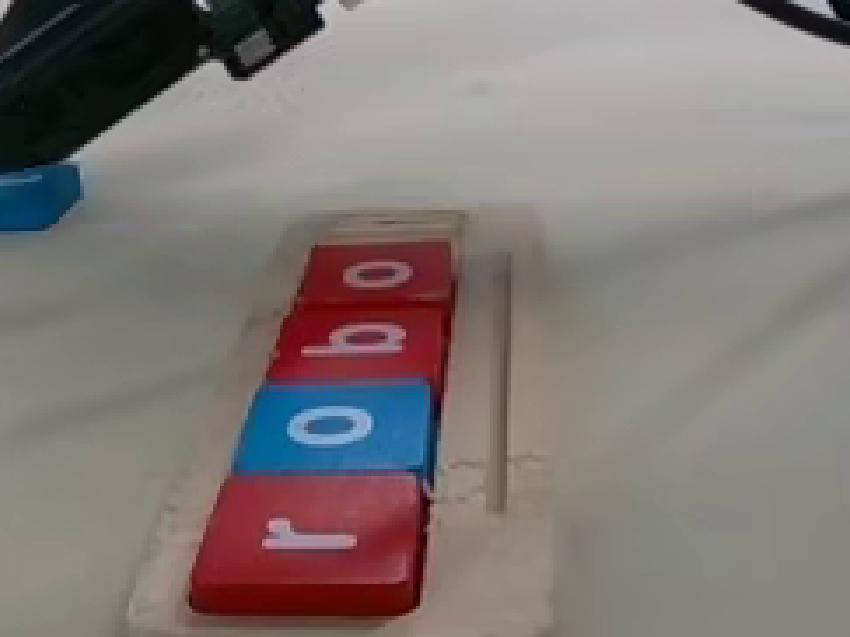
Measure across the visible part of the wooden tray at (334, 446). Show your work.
Real span ≈ 6.1 cm
Edge pixels: (197, 446), (550, 446)
Apparent span = 550 - 197 = 353 px
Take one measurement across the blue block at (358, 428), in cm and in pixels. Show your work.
Real span ≈ 3.2 cm
Edge pixels: (246, 428), (431, 428)
Apparent span = 431 - 246 = 185 px
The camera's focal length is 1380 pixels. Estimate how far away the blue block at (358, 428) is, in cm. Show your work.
Distance from the camera = focal length * real span / apparent span = 1380 * 3.2 / 185 = 23.9 cm
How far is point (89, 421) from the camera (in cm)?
26.9
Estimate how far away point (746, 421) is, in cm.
24.7
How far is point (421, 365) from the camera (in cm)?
25.3
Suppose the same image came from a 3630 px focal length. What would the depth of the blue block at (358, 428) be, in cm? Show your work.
Distance from the camera = focal length * real span / apparent span = 3630 * 3.2 / 185 = 62.8 cm
